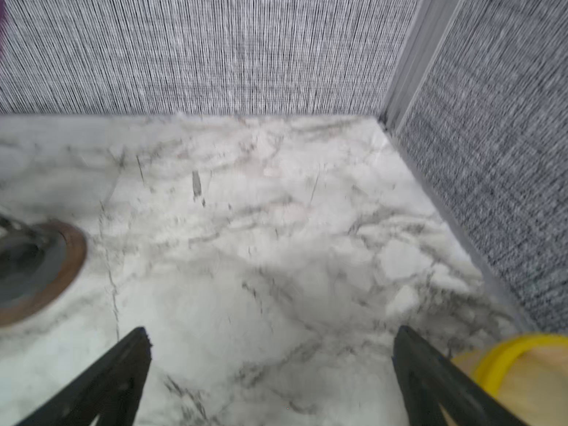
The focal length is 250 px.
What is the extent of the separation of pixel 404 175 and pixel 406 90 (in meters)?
0.18

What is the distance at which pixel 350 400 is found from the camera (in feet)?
0.60

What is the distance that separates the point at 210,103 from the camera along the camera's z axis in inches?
16.30

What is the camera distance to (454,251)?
0.899 feet

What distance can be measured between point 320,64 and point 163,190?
0.32m

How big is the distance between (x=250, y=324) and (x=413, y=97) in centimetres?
43.5

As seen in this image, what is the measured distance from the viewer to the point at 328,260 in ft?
0.82

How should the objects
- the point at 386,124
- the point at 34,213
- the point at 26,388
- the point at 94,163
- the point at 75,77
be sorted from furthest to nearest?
the point at 386,124, the point at 75,77, the point at 94,163, the point at 34,213, the point at 26,388

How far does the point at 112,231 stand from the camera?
0.24 metres

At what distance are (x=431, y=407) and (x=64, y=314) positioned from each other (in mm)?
248

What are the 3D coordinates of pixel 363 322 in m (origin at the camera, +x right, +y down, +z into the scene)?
(0.066, 0.087, 0.217)

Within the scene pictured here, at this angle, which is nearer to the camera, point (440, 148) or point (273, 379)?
point (273, 379)

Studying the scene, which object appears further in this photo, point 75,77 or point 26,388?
point 75,77

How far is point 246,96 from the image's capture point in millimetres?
419

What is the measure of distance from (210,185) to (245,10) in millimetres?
246

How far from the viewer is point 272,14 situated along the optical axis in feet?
1.13

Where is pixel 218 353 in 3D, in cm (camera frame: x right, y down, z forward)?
(-5.0, 10.0, 19.0)

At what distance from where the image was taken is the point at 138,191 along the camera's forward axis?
0.28 m

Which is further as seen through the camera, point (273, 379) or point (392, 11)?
point (392, 11)

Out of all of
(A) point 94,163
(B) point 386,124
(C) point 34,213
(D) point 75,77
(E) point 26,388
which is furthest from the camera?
(B) point 386,124

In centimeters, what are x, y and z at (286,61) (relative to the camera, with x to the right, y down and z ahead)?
(0.4, -23.2, 39.3)

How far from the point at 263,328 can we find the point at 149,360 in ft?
0.39

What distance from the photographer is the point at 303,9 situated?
348 mm
